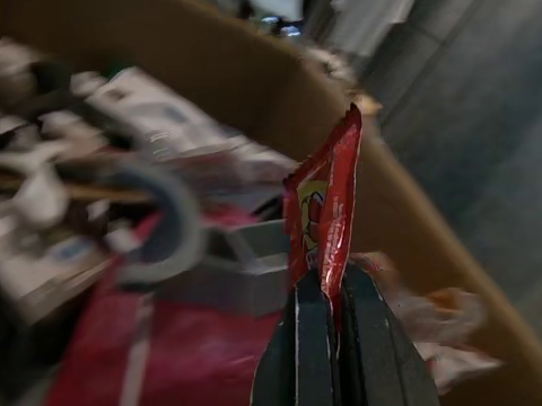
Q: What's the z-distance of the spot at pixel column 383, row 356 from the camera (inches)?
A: 2.9 inches
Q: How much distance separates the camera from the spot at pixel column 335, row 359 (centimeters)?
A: 7.5 centimeters
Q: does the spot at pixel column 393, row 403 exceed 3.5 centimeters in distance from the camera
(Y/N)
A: Y
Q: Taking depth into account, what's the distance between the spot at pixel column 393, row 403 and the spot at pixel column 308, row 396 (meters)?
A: 0.013 meters
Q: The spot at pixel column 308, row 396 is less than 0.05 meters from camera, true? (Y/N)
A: N
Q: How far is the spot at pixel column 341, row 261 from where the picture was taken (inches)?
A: 3.8 inches
